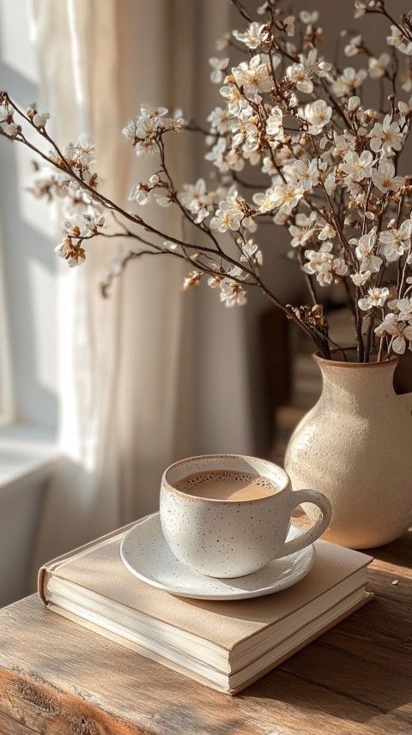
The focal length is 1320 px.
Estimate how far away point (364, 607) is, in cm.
98.4
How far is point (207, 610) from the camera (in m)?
0.907
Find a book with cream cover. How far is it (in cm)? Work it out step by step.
Pixel: (203, 622)
Edges: (41, 599), (366, 601)
Size in pixels = sqrt((366 - 41)^2 + (601 - 599)^2) = 325 px
Real size ≈ 22.6 cm
Distance = focal length * real size / size in pixels = 1320 * 22.6 / 325 = 91.8 cm
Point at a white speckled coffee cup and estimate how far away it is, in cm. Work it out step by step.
Pixel: (234, 520)
Edges: (160, 516), (329, 520)
Size in pixels = sqrt((329 - 160)^2 + (520 - 516)^2) = 169 px
Real size ≈ 11.7 cm
Distance = focal length * real size / size in pixels = 1320 * 11.7 / 169 = 91.4 cm
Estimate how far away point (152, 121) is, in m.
0.951
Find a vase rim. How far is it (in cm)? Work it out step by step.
Pixel: (353, 363)
Edges: (313, 358), (396, 364)
Size in pixels = sqrt((396 - 313)^2 + (364 - 358)^2) = 83 px
Real size ≈ 6.5 cm
Distance = focal length * real size / size in pixels = 1320 * 6.5 / 83 = 103.4 cm
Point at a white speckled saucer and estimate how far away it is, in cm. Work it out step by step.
Pixel: (201, 587)
Edges: (120, 554), (302, 578)
Size in pixels = sqrt((302 - 120)^2 + (578 - 554)^2) = 184 px
Real size ≈ 13.2 cm
Distance = focal length * real size / size in pixels = 1320 * 13.2 / 184 = 94.7 cm
